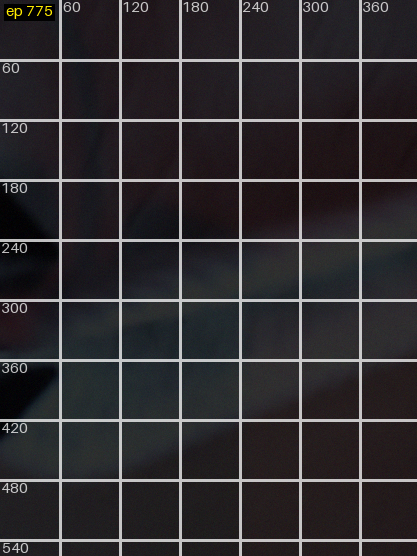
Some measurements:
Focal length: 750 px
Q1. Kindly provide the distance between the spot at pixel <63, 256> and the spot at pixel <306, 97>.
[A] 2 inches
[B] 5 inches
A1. A

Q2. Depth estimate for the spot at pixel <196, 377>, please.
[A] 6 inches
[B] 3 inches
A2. A

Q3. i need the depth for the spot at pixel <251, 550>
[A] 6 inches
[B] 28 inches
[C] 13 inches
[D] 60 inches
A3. A

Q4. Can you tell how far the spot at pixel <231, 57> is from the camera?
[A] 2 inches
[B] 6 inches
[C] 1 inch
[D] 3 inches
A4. B

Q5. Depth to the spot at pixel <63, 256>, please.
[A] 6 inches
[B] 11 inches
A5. A

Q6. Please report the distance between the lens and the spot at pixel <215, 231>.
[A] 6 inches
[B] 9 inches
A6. A

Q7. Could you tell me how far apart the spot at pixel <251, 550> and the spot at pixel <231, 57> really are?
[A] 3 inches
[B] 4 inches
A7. B

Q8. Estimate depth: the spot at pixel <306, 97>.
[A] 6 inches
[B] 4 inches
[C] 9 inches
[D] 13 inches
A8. A

